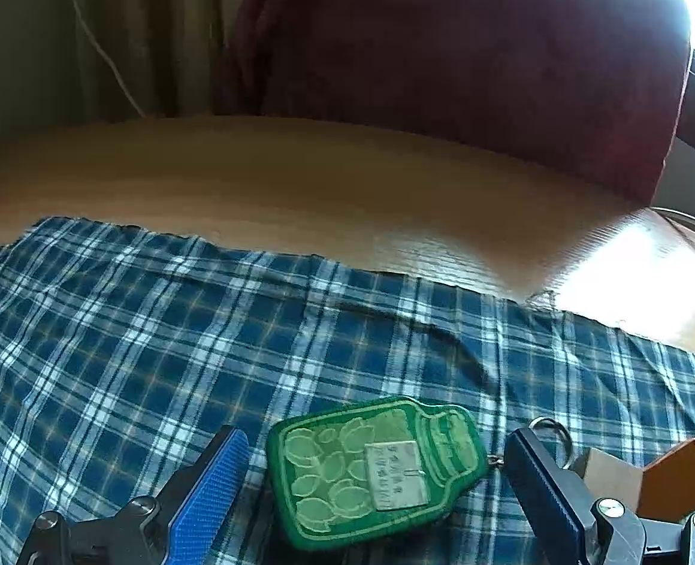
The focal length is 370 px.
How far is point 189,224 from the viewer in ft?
0.60

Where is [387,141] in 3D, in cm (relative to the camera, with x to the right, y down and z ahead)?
(2.8, -10.5, 25.8)

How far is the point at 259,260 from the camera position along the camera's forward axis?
163 mm

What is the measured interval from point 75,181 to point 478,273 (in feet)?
0.95

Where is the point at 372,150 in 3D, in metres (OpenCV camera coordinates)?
(0.016, -0.091, 0.244)

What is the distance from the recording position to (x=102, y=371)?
0.12 meters

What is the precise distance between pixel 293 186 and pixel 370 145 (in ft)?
0.25

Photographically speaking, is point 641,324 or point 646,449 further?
point 641,324

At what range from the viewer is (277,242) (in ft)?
0.57

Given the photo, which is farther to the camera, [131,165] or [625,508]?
[131,165]

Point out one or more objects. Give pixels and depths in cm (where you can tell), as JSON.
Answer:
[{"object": "green jar-shaped keychain", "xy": [374, 472]}, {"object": "blue plaid cloth", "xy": [164, 343], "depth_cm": 13.1}, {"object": "key ring", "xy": [550, 430]}]

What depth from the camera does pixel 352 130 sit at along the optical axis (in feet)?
0.88

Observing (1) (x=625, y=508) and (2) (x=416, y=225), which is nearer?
(1) (x=625, y=508)

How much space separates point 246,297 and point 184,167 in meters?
0.14

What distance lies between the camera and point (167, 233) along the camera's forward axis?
6.96 inches

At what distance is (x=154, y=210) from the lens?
0.628 ft

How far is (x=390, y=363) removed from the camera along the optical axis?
129 mm

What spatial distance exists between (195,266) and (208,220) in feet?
0.12
